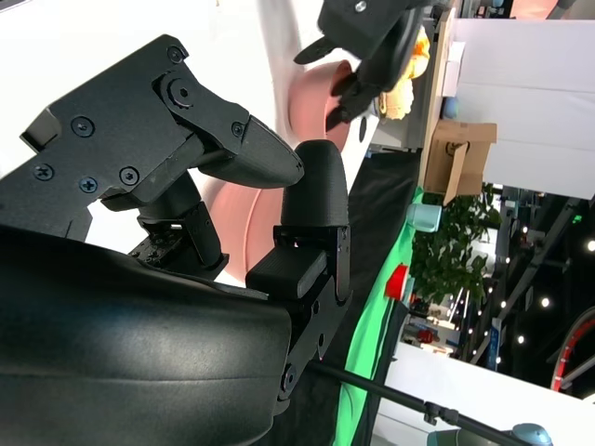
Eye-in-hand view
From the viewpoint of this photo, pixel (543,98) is 1.86 m away.
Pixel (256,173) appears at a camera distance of 0.11 m.
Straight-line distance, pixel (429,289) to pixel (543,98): 2.12 m.
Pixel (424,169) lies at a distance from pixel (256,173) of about 1.89 m.
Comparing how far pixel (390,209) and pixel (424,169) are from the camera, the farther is pixel (424,169).
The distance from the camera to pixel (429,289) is 3.55 m.
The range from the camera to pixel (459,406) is 1.72 m.
